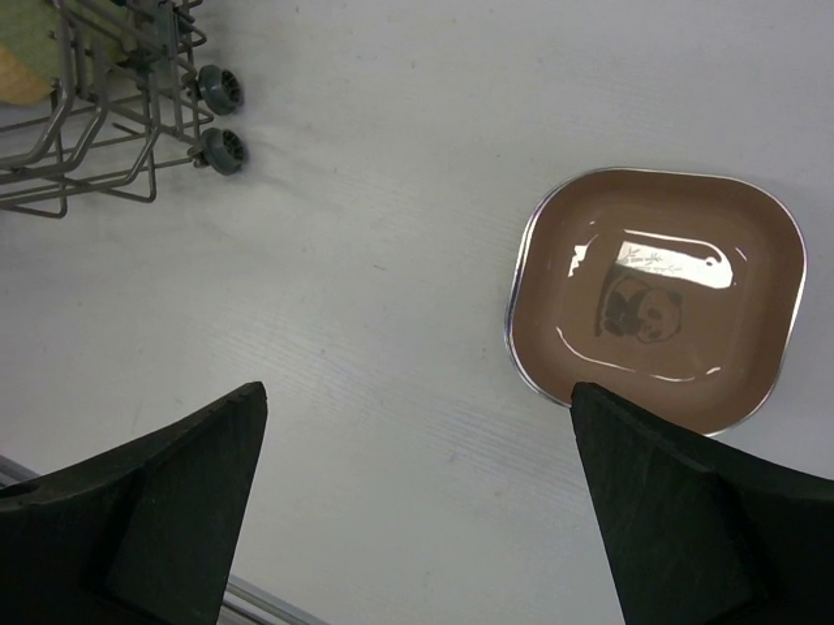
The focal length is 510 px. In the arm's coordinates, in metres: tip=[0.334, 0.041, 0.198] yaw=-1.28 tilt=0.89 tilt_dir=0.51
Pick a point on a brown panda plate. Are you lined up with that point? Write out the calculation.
Brown panda plate: pixel (658, 283)
Going straight down, the gripper lands at: (499, 355)
Gap right in the image ~ 0.100 m
Gap up in the image ~ 0.046 m
Image right, in the arm's axes = (cos(yaw), sin(yaw)) = (cos(-1.28), sin(-1.28)) = (0.287, -0.958)
Image up, in the arm's axes = (-sin(yaw), cos(yaw)) = (0.958, 0.287)
Move = gap right * image right + gap up * image up = 0.100 * (0.287, -0.958) + 0.046 * (0.958, 0.287) = (0.073, -0.083) m
Target = tip + move = (0.334, 0.041) + (0.073, -0.083) = (0.407, -0.042) m
Distance to move = sqrt(0.073**2 + (-0.083)**2) = 0.111 m
Lined up (within 0.02 m)? 0.111 >= 0.02, so no
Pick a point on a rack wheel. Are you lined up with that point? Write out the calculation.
Rack wheel: pixel (218, 85)
Going straight down, the gripper lands at: (499, 355)
Gap right in the image ~ -0.198 m
Gap up in the image ~ 0.199 m
Image right, in the arm's axes = (cos(yaw), sin(yaw)) = (cos(-1.28), sin(-1.28)) = (0.287, -0.958)
Image up, in the arm's axes = (-sin(yaw), cos(yaw)) = (0.958, 0.287)
Move = gap right * image right + gap up * image up = -0.198 * (0.287, -0.958) + 0.199 * (0.958, 0.287) = (0.134, 0.247) m
Target = tip + move = (0.334, 0.041) + (0.134, 0.247) = (0.468, 0.288) m
Distance to move = sqrt(0.134**2 + 0.247**2) = 0.281 m
Lined up (within 0.02 m)? 0.281 >= 0.02, so no
